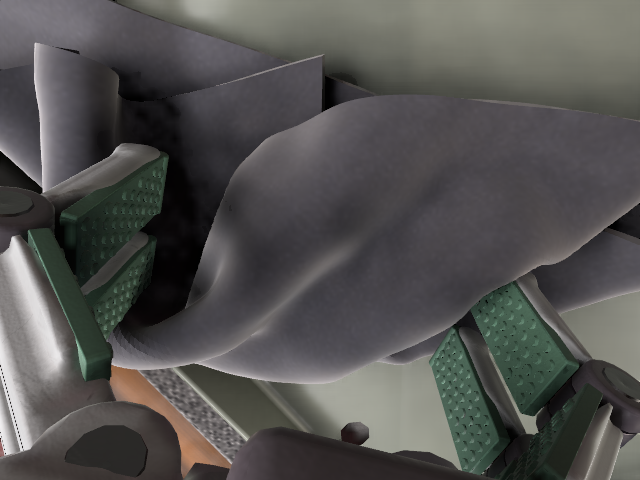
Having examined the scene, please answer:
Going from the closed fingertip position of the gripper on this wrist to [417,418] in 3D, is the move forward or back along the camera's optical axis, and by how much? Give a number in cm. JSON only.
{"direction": "forward", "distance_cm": 6.8}

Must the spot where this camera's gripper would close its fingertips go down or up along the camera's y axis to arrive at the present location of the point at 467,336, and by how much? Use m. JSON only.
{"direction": "down", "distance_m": 0.022}

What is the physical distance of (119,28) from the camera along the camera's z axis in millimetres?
133

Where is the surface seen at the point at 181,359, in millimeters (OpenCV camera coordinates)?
(-42, 36, 120)

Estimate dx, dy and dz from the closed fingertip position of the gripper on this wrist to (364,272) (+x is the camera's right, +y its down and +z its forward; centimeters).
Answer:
(1.6, -0.1, -0.6)

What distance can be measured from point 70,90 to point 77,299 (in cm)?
7.7

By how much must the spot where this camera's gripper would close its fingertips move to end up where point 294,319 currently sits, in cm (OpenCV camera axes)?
(-0.7, 1.6, 0.2)

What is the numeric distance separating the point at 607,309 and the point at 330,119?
0.440ft

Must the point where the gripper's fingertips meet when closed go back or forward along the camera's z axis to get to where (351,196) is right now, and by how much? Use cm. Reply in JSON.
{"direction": "back", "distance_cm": 2.3}

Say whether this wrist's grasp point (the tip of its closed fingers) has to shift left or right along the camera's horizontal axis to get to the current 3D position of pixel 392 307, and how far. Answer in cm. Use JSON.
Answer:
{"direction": "right", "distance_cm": 2.4}

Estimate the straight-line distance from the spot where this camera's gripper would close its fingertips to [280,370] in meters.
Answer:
0.038

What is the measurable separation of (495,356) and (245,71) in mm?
120

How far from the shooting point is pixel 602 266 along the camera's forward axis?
0.446ft

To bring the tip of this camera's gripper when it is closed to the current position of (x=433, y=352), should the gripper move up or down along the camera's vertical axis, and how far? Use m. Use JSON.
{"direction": "down", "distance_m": 0.035}

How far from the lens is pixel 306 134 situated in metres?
0.123

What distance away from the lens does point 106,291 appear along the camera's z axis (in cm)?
10.6

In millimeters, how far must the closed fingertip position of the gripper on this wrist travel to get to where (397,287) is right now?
29

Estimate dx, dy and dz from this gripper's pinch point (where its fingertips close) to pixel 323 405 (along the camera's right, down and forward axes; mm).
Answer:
(3, 76, 74)

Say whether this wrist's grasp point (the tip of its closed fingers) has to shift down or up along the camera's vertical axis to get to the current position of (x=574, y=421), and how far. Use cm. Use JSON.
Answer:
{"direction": "down", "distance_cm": 2.3}

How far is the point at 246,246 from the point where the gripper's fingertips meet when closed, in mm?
29
